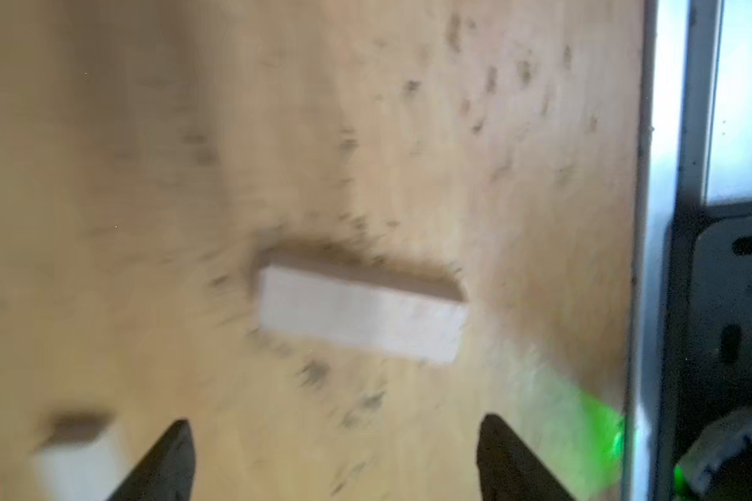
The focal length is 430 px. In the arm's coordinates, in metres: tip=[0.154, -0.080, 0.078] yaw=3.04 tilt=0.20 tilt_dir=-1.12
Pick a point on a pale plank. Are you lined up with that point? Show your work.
Pale plank: pixel (359, 312)
Spot straight below the gripper: (345, 302)
Gap right in the picture ≈ 0.004 m
Gap up in the picture ≈ -0.004 m
Picture right, in the arm's axes = (cos(yaw), sin(yaw)) = (cos(3.04), sin(3.04)) = (-0.995, 0.101)
Picture up, in the arm's axes = (-sin(yaw), cos(yaw)) = (-0.101, -0.995)
Move = gap right × picture right + gap up × picture up = 0.004 × (-0.995, 0.101) + (-0.004) × (-0.101, -0.995) = (-0.004, 0.004) m
New position = tip + move = (0.154, -0.080) + (-0.004, 0.004) = (0.150, -0.076) m
Distance to move = √((-0.004)² + 0.004²) = 0.006 m
Lined up (within 0.02 m)? 0.006 < 0.02, so yes
